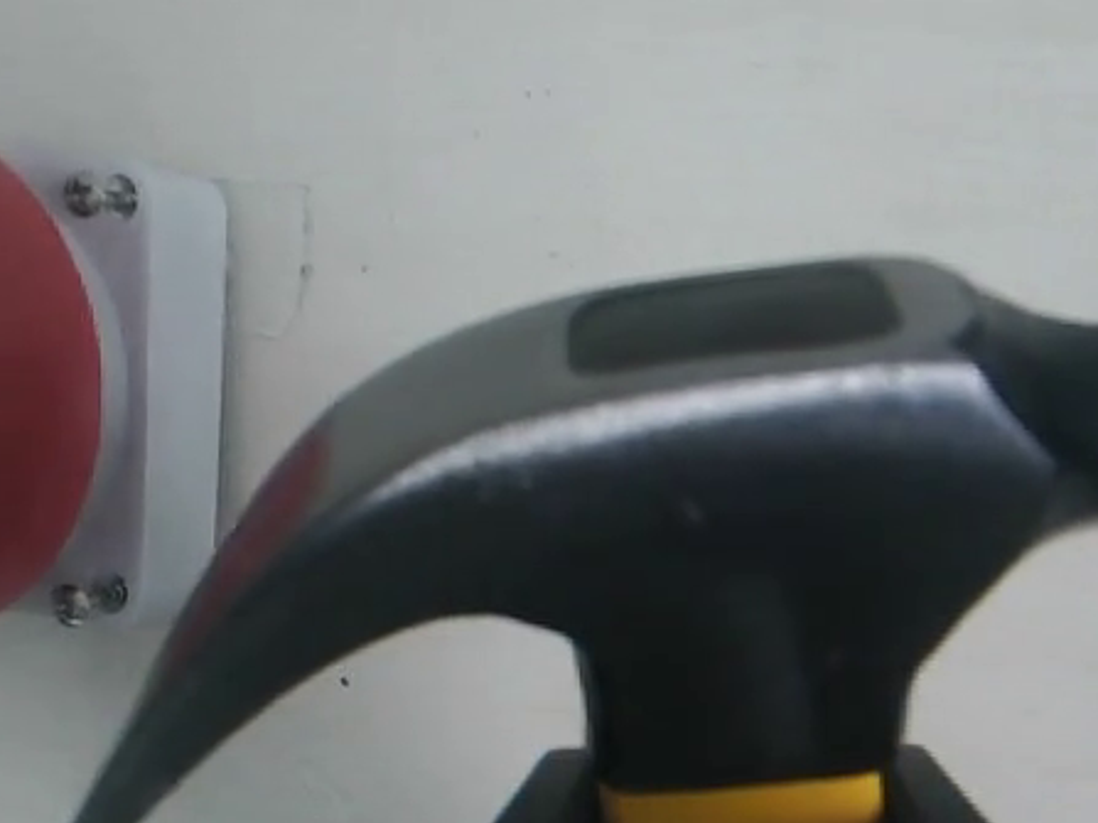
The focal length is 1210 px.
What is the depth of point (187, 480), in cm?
22.9
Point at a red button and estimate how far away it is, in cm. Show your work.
Location: (20, 340)
Edge pixels: (20, 183), (20, 595)
Apparent size = 595 - 183 = 412 px
True size ≈ 6.8 cm
Distance = focal length × true size / apparent size = 1210 × 6.8 / 412 = 20.0 cm
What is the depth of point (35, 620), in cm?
25.9
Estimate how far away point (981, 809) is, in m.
0.22
